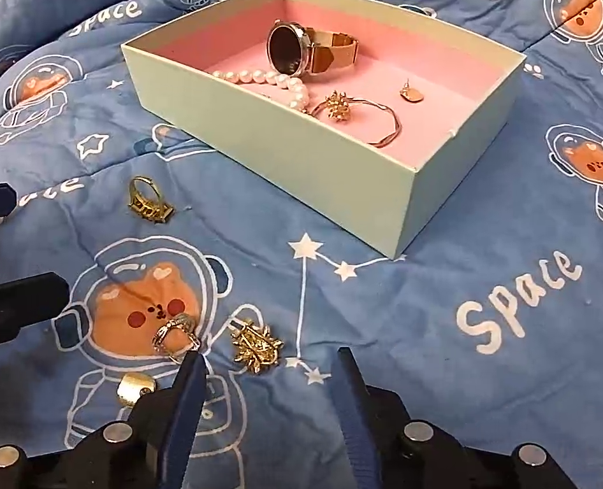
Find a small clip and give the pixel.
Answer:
[136, 389]

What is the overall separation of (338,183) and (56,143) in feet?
0.605

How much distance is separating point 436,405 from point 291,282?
0.234 feet

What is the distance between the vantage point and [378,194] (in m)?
0.138

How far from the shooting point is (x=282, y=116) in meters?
0.147

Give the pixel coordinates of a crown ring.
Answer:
[147,205]

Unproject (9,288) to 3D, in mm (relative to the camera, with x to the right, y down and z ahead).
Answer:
(-95, 14, 101)

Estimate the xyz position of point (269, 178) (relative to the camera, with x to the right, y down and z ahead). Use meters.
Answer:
(-0.015, -0.031, 0.183)

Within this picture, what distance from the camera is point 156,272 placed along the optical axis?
15.4 centimetres

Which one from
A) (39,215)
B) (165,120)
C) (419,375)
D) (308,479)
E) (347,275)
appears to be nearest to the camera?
(308,479)

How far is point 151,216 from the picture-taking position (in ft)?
0.568

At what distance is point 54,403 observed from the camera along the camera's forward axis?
115 mm

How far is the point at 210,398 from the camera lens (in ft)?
0.403

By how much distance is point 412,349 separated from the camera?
0.133 metres

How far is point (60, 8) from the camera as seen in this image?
0.265 metres

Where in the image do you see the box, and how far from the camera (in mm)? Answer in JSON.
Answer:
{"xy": [316, 148], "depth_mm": 145}

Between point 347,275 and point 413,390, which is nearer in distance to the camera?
point 413,390

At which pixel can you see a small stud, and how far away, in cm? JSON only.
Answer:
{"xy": [412, 93], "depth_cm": 23.3}

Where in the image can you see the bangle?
(373, 119)

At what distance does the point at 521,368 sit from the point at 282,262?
0.104 m

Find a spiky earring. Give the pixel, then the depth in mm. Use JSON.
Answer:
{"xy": [255, 346], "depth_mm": 134}

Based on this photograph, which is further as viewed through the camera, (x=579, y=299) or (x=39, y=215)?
(x=39, y=215)

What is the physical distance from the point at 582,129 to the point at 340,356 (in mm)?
245
